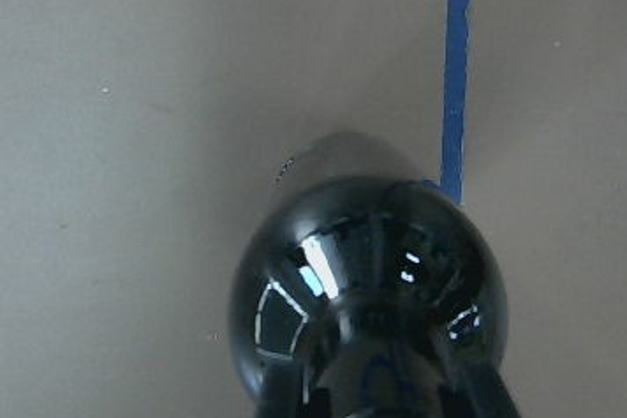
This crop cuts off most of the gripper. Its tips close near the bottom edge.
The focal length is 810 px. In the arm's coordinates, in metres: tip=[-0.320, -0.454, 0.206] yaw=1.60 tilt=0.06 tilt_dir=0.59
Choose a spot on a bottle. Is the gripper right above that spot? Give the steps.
Bottle: at (368, 267)
Going straight down, the gripper lands at: (327, 177)
Error right in the image ≈ 0.001 m
Error up in the image ≈ 0.017 m, after correcting for the viewing angle (in raw pixels, the point is below the landing spot)
Image right, in the arm's axes = (cos(yaw), sin(yaw)) = (cos(1.60), sin(1.60)) = (-0.029, 1.000)
Image up, in the arm's axes = (-sin(yaw), cos(yaw)) = (-1.000, -0.029)
Move = error right · image right + error up · image up = 0.001 · (-0.029, 1.000) + 0.017 · (-1.000, -0.029) = (-0.017, 0.001) m
Target = tip + move = (-0.320, -0.454) + (-0.017, 0.001) = (-0.337, -0.453) m
Length of the move = √((-0.017)² + 0.001²) = 0.017 m
Lined up (within 0.02 m)? 0.017 < 0.02, so yes
